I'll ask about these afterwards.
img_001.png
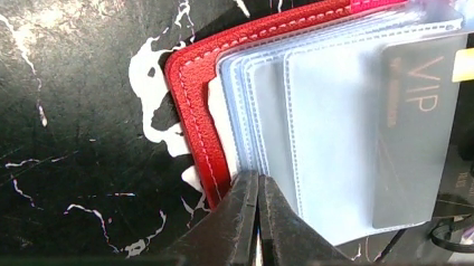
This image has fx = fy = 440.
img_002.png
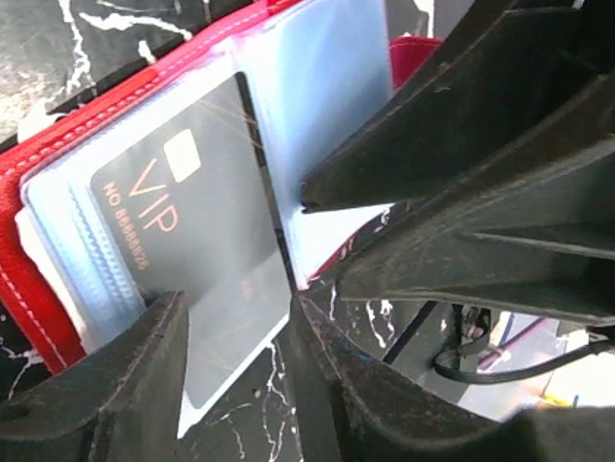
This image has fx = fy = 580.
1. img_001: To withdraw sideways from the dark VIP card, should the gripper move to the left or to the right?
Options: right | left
left
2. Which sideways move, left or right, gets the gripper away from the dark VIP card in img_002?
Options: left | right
right
